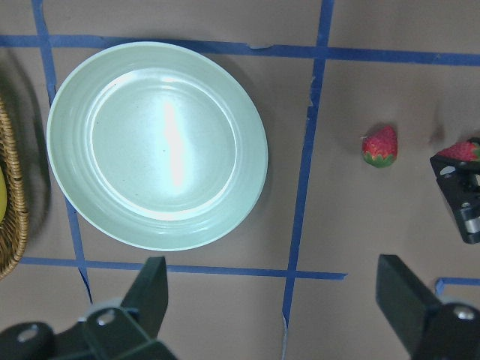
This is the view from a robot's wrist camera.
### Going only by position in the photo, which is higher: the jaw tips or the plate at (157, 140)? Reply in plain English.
The plate at (157, 140) is higher in the photo.

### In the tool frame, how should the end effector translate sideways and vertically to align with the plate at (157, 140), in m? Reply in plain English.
The in-plane displacement from the gripper axis to the plate at (157, 140) amounts to 0.098 m left and 0.038 m up.

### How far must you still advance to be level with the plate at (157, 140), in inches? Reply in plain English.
The plate at (157, 140) lies ahead of the gripper tips, along the gripper axis, by 7.0 in.

